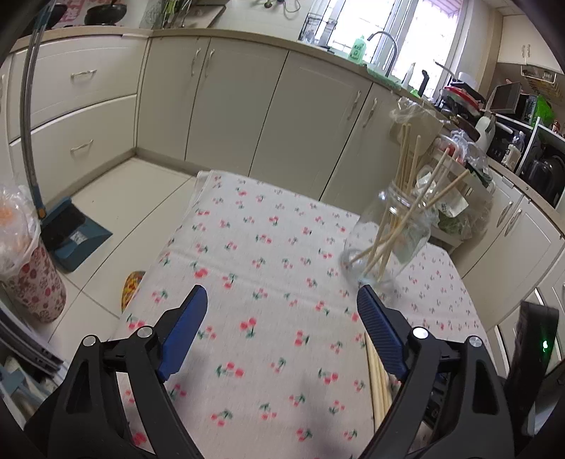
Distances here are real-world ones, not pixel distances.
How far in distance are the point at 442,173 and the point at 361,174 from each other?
388mm

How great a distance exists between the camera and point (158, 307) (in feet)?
0.482

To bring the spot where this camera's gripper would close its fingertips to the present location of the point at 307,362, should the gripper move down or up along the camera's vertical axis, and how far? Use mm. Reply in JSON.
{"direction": "down", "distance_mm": 75}

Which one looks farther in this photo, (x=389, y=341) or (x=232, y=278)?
(x=232, y=278)

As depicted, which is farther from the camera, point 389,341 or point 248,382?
point 248,382

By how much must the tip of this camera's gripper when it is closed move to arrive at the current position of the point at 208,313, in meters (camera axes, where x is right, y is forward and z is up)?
(-0.059, 0.032, -0.034)

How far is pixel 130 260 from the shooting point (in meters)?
0.620

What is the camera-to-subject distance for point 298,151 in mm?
956

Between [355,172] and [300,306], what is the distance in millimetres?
896

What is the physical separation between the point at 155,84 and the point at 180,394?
126.7 centimetres

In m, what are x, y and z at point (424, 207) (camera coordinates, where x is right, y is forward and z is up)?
(0.152, 0.194, 0.024)

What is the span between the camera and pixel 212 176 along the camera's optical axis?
334mm

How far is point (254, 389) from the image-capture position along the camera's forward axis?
12.6 centimetres

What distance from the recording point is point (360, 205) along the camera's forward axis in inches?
41.61

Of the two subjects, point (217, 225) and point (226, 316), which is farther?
point (217, 225)

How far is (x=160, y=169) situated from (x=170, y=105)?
37.0 centimetres

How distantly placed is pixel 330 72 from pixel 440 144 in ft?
1.790

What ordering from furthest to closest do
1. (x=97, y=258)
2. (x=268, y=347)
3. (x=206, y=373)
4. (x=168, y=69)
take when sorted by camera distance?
(x=168, y=69) > (x=97, y=258) > (x=268, y=347) > (x=206, y=373)

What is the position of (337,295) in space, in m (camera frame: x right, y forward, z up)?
(0.061, 0.226, -0.071)

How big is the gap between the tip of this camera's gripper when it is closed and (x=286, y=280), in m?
0.092

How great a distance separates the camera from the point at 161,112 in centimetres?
90.7

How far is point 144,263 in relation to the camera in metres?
0.639

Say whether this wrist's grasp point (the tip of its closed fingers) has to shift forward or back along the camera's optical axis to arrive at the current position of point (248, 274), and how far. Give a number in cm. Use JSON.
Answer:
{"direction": "forward", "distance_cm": 7.9}

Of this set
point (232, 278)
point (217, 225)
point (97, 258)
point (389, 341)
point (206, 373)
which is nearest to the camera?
point (389, 341)

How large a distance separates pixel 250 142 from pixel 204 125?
253 millimetres

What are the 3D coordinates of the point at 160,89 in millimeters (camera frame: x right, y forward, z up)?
(-621, 826, 727)

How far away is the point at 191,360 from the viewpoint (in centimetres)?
12.7
